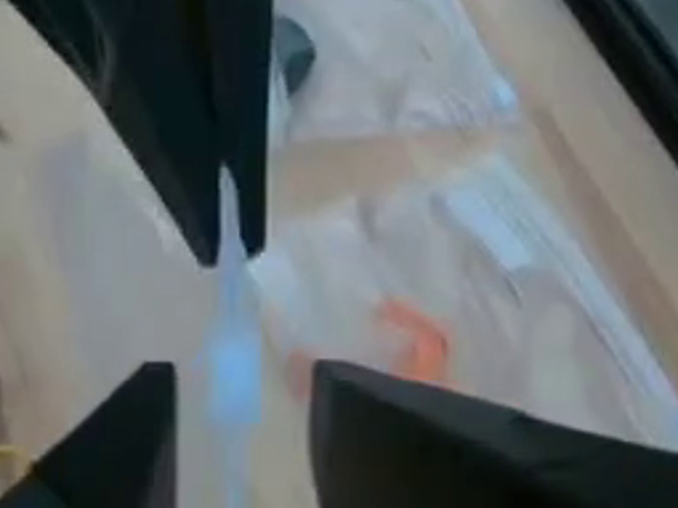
pixel column 346, row 235 vs pixel column 525, row 432 nearer: pixel column 525, row 432
pixel column 376, row 139 vs pixel column 506, row 450 nearer: pixel column 506, row 450
pixel column 293, row 275 z distance from camera: 35.8 cm
pixel column 594, row 379 distance to camera: 38.7 cm
